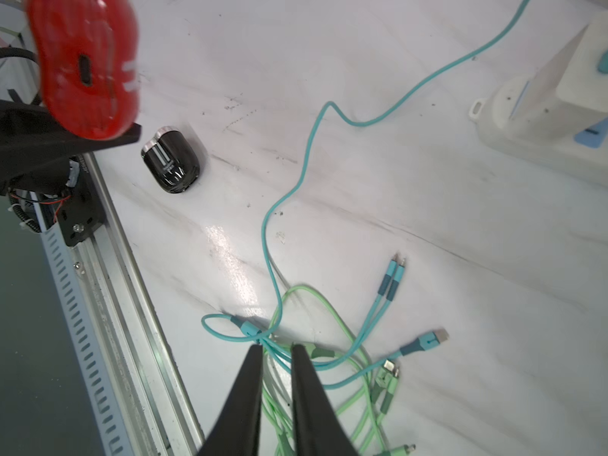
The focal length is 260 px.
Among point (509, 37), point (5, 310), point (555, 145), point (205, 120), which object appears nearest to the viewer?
point (555, 145)

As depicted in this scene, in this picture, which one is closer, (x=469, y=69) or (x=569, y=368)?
(x=569, y=368)

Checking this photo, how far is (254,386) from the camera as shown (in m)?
0.07

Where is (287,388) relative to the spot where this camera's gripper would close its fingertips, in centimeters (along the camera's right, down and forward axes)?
(-0.8, 10.1, 16.3)

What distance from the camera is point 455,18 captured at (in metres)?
0.26

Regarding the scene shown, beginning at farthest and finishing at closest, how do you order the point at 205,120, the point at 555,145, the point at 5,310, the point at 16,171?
the point at 5,310 > the point at 205,120 > the point at 555,145 > the point at 16,171

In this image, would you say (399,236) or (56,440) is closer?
(399,236)

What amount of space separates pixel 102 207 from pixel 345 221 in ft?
1.08

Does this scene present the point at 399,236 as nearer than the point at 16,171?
No

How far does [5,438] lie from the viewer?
32.6 cm

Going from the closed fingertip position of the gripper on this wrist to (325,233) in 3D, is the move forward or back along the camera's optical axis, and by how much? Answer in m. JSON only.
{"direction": "forward", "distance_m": 0.169}

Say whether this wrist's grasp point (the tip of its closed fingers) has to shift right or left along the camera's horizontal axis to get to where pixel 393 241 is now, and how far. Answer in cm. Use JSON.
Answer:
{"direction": "right", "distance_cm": 9.3}

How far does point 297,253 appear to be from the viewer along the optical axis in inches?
10.62

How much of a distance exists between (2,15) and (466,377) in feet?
2.69

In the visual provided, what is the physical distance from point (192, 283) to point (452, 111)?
0.32 meters

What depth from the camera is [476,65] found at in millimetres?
253

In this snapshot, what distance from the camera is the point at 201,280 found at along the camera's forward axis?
29.0 cm

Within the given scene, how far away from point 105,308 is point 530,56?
20.64 inches

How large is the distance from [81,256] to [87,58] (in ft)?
1.20

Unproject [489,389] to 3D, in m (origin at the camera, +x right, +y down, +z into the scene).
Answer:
(0.148, 0.122, 0.230)

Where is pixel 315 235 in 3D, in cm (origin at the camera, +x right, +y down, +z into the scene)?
(1.0, 0.6, 26.8)

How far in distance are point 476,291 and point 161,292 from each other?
32.8 centimetres

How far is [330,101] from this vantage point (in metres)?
0.28

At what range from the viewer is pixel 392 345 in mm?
246

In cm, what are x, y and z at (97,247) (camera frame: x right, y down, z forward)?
(-28.8, 2.5, 32.6)

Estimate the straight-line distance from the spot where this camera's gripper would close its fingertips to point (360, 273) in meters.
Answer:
0.17

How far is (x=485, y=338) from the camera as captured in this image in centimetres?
23.4
